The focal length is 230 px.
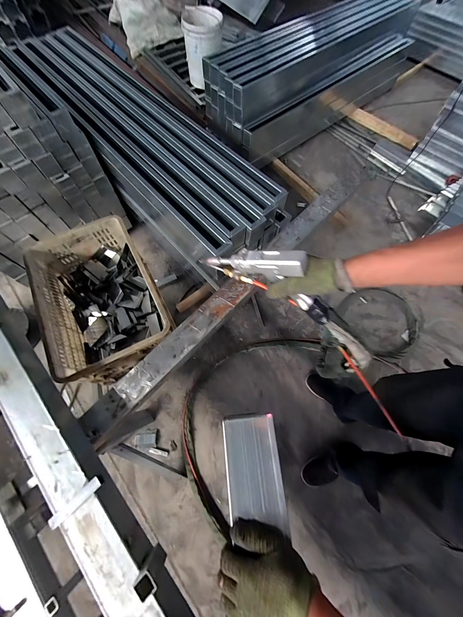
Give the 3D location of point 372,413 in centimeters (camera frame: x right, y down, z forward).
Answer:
(53.1, 39.3, 87.6)

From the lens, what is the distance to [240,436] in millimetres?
440

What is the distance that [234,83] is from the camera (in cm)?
127.2

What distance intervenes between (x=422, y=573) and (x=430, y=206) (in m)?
2.02

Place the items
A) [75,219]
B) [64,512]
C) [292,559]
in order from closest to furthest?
[292,559] < [64,512] < [75,219]

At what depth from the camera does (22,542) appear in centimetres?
48.1

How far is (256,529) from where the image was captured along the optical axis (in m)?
0.38

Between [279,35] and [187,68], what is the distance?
0.80m

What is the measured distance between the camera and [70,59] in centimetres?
114.5

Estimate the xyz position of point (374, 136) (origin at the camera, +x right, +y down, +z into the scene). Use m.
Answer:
(1.214, -1.474, 1.943)

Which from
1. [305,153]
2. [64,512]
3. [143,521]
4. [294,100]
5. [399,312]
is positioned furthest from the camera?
[305,153]

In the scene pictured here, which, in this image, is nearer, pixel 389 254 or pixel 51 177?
pixel 389 254

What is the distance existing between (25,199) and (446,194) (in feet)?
8.29

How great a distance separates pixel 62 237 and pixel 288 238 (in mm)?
812

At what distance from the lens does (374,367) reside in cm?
122.8

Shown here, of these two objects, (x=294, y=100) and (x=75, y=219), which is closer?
(x=75, y=219)

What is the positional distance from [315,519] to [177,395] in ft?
2.71

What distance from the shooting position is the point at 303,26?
58.03 inches

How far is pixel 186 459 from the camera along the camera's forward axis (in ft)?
3.60

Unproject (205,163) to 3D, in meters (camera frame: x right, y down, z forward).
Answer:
(-0.111, -0.604, 0.936)

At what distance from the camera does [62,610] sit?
0.44m

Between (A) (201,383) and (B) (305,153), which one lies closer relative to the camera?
(A) (201,383)

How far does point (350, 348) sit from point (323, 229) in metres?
1.24
